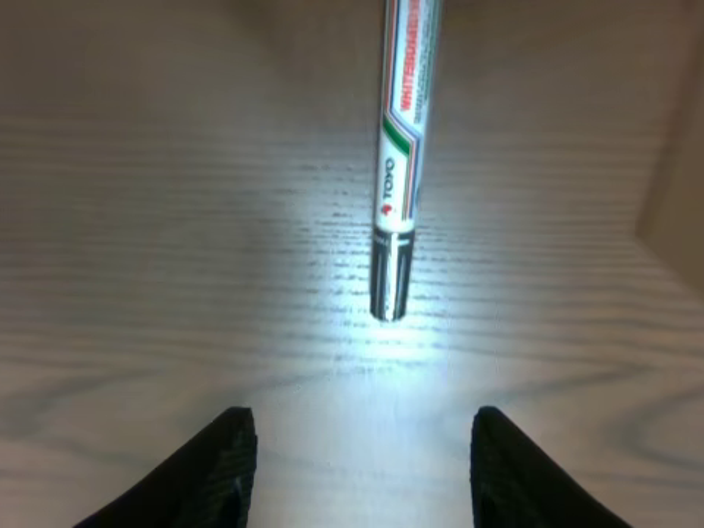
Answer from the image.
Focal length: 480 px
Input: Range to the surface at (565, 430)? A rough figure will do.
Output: 23 cm
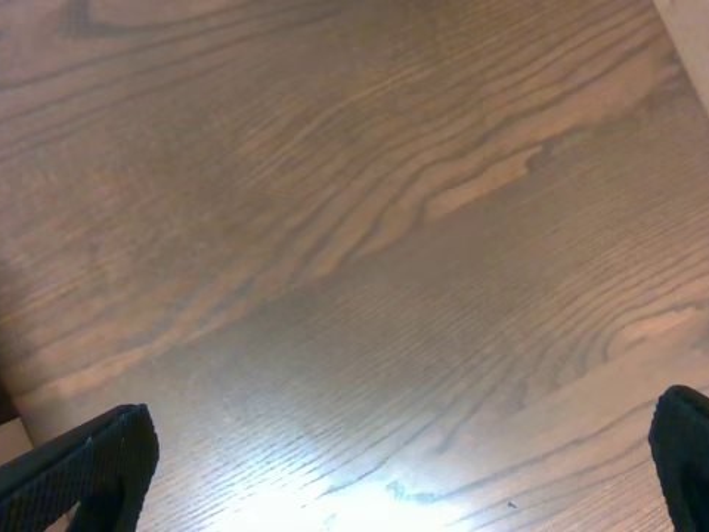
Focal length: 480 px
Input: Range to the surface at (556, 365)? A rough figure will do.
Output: 40 cm
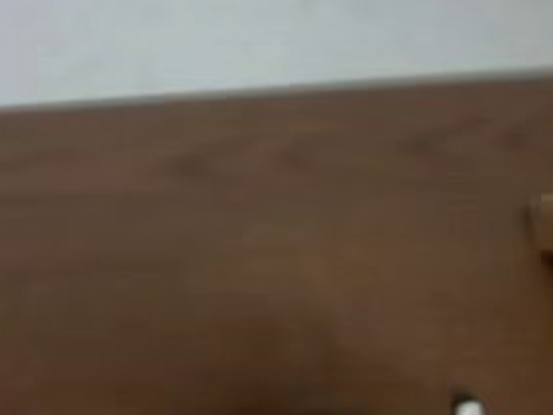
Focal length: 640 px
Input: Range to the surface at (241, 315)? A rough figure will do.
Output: 46 cm
